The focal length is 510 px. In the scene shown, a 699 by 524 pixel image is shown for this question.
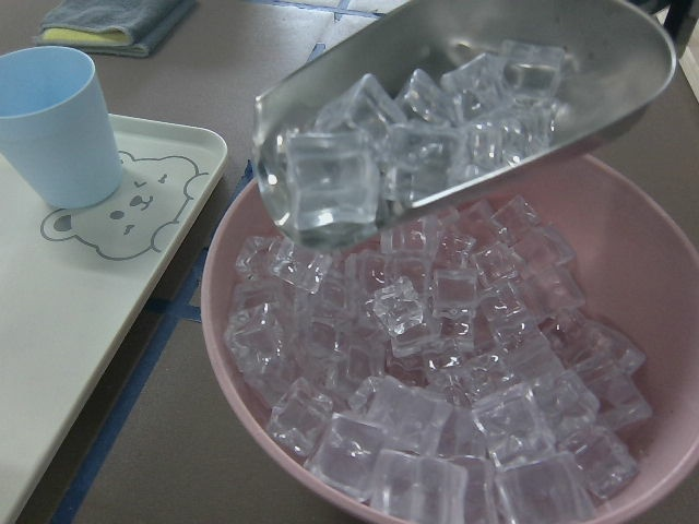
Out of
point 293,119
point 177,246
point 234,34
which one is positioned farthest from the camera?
point 234,34

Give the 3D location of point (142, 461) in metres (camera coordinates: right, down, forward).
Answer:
(-0.101, 0.095, 0.247)

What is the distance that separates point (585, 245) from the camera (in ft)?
0.851

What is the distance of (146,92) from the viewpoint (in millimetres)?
444

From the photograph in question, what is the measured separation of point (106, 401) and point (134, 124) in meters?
0.229

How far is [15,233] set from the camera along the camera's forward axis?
337mm

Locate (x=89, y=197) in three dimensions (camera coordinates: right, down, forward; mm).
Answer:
(-178, -47, 347)

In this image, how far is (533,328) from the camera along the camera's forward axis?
239 mm

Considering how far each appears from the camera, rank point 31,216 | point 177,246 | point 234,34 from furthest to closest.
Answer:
point 234,34 > point 31,216 > point 177,246

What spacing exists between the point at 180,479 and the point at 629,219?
247 millimetres

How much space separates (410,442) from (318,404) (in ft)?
0.123

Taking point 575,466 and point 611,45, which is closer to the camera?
point 575,466

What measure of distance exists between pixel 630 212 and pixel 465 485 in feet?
0.504

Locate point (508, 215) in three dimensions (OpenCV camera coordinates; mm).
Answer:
(85, -27, 272)

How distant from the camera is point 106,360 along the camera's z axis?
0.268m

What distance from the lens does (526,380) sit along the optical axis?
21.3cm

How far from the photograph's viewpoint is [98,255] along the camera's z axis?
1.068ft

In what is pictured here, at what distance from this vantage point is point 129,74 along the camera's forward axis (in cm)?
46.1

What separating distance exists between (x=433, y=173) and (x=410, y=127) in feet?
0.077

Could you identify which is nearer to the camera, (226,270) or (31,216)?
(226,270)

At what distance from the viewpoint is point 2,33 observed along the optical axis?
0.508 metres

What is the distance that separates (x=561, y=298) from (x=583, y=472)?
0.315 ft

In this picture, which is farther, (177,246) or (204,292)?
(177,246)
